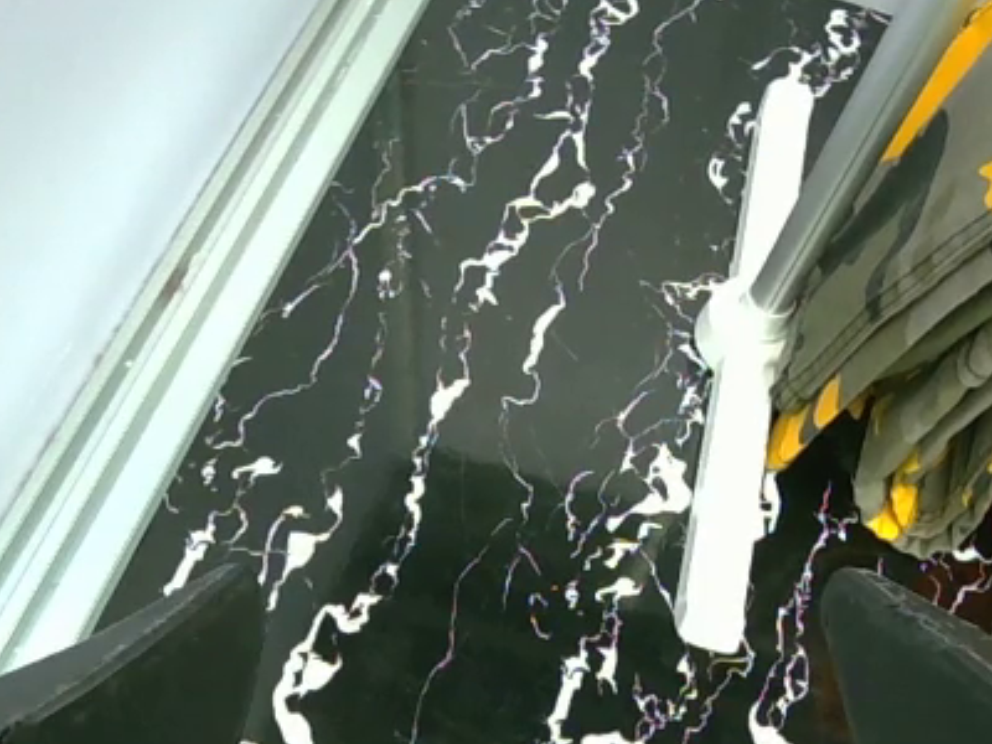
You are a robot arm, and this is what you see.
The camouflage cloth @ (970, 296) appears at a camera distance of 363 mm.
In the left-right direction, the camouflage cloth @ (970, 296) is displaced from the claw by 154 mm right.
